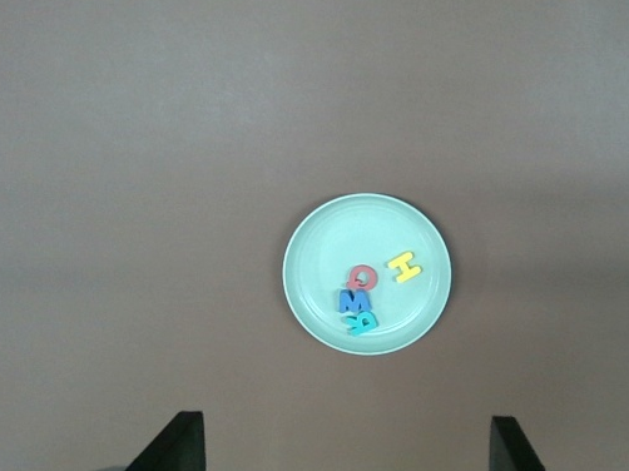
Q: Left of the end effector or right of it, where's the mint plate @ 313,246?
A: left
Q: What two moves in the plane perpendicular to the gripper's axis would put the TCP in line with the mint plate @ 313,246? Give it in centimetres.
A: 6.9cm left, 3.8cm up
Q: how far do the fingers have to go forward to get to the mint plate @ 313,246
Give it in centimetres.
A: roughly 42.9cm
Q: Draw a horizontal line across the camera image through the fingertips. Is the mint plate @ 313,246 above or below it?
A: above
